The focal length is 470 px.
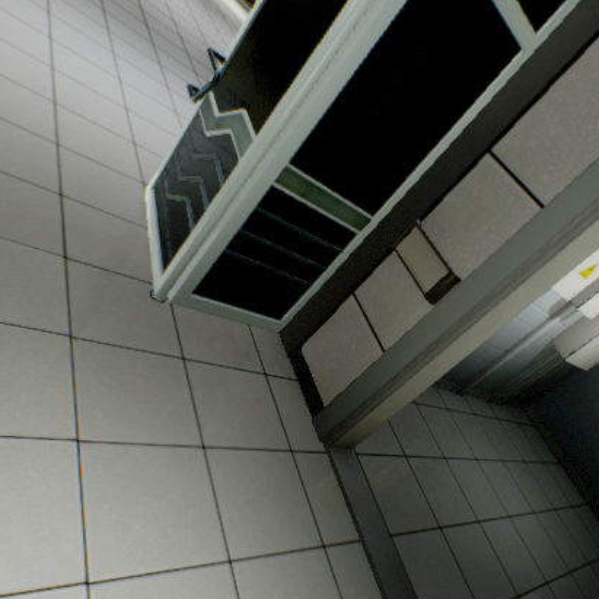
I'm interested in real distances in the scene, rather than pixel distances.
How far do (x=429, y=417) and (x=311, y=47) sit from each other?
2651mm

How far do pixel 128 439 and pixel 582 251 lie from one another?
6.55ft

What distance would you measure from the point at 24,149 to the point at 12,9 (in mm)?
1824

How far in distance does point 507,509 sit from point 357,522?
1.80 metres

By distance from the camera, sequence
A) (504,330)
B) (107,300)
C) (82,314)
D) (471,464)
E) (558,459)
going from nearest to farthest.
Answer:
(82,314), (107,300), (471,464), (504,330), (558,459)

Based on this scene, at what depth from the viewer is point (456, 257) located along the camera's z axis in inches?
87.3

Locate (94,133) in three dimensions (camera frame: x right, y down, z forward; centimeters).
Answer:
(-131, -105, 342)

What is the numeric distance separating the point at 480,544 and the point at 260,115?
110 inches

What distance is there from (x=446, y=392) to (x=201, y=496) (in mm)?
2886

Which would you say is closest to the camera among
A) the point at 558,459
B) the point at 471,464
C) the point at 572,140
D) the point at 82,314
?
the point at 572,140

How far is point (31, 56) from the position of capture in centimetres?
364

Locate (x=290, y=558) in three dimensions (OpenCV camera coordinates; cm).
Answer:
(-4, 110, 186)

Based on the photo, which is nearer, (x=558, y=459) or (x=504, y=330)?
(x=504, y=330)

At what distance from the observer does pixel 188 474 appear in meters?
1.88

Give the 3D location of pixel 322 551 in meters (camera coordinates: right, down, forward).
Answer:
(0.11, 1.14, 1.98)

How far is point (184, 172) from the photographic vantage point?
9.32 ft

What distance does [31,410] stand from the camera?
5.63 feet

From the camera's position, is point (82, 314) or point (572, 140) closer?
point (572, 140)

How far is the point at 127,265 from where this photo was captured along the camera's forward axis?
2.62 m

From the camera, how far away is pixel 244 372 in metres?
2.56

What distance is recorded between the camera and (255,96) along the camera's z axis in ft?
7.79

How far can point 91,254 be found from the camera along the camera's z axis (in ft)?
8.26

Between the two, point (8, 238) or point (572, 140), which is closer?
point (572, 140)
